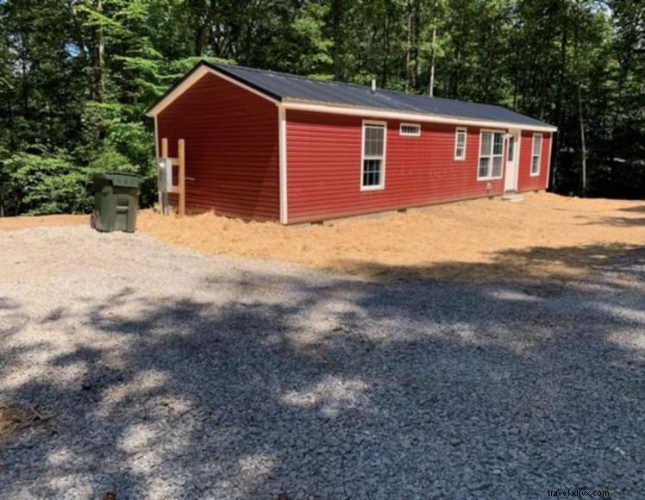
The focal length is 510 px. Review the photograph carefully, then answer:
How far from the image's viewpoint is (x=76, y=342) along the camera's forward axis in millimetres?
3988

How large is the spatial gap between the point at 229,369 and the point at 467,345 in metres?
1.83

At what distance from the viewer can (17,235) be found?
8.68 metres

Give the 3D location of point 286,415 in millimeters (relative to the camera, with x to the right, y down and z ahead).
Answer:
(-202, 937, 2883)

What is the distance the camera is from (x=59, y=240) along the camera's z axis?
327 inches

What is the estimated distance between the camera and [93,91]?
57.6ft

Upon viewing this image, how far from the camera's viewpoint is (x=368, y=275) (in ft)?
21.9

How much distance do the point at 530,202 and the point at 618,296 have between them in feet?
42.6

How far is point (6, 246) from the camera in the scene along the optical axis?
25.8 feet

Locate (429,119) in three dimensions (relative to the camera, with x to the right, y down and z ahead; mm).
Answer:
(2719, -3309, 12938)

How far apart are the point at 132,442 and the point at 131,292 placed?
10.2ft

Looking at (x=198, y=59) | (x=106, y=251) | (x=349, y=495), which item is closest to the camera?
(x=349, y=495)

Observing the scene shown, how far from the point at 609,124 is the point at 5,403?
2878 cm

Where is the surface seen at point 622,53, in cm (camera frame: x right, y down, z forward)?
(1396, -918, 2380)

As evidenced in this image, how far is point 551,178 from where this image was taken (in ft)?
86.8

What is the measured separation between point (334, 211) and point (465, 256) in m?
3.73

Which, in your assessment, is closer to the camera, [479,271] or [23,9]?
[479,271]

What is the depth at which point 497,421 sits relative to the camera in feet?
9.20

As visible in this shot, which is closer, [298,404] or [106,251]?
[298,404]

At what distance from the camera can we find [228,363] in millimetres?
3629

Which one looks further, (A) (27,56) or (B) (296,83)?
(A) (27,56)

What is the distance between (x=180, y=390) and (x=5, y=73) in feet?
61.9

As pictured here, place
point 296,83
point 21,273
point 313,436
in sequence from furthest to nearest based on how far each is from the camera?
1. point 296,83
2. point 21,273
3. point 313,436
